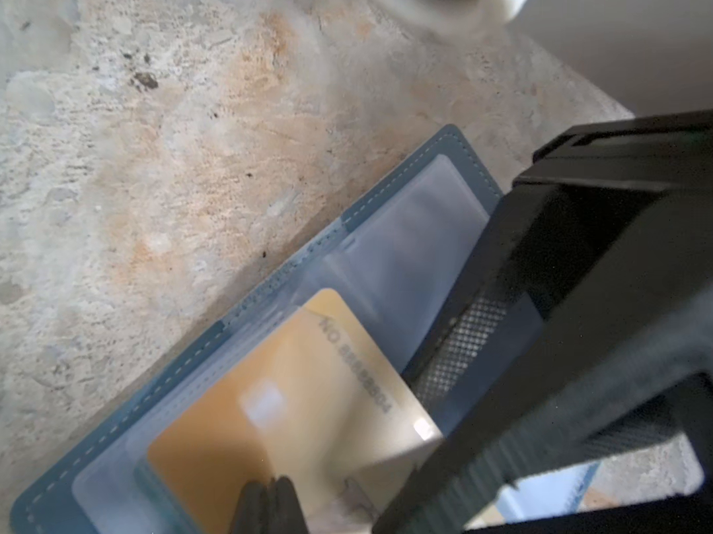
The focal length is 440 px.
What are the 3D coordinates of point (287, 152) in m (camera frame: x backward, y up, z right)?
(-0.128, 0.032, -0.021)

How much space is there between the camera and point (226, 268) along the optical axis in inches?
4.45

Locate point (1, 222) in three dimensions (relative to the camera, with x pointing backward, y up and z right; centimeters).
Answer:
(-8.4, 0.9, -7.8)

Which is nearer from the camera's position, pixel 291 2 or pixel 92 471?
pixel 92 471

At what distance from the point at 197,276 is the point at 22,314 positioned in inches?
1.58

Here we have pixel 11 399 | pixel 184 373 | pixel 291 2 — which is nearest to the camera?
pixel 11 399

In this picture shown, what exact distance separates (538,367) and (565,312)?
0.010 meters

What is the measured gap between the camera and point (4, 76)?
0.087 m

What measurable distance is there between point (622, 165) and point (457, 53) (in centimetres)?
9.6

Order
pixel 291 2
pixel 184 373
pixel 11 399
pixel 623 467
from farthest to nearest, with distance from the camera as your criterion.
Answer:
1. pixel 623 467
2. pixel 291 2
3. pixel 184 373
4. pixel 11 399

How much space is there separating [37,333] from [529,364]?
0.323 ft

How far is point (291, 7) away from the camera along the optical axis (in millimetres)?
136

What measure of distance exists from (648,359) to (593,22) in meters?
0.057

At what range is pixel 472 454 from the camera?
0.083m

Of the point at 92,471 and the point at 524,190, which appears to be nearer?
the point at 92,471

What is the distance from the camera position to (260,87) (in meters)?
0.126

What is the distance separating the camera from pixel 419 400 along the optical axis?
110 mm

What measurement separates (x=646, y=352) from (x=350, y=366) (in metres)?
0.054

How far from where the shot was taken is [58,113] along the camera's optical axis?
0.306 ft

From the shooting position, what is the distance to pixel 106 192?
98mm

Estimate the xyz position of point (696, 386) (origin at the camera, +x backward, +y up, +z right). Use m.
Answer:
(-0.085, -0.018, 0.053)

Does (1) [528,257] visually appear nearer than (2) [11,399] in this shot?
No

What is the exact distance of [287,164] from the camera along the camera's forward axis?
128 mm
